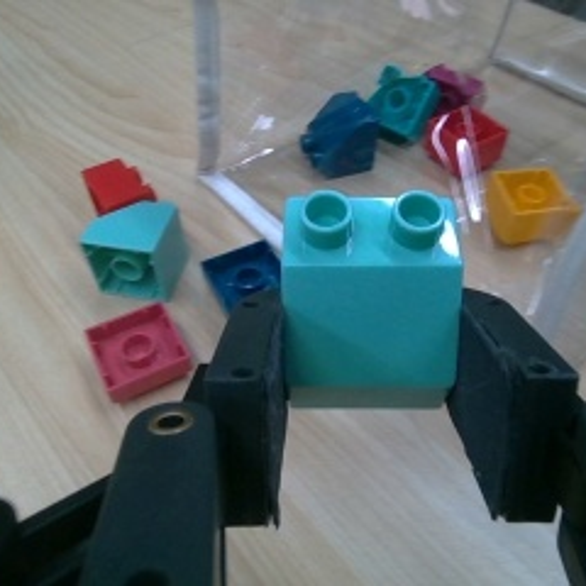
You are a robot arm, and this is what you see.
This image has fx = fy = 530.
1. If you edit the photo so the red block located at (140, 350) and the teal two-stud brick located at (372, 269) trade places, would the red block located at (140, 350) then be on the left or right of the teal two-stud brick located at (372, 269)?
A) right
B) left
A
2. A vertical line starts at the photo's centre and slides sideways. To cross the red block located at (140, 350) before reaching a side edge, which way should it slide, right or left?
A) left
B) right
A
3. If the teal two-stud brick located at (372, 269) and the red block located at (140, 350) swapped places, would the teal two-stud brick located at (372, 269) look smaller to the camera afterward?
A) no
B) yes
B
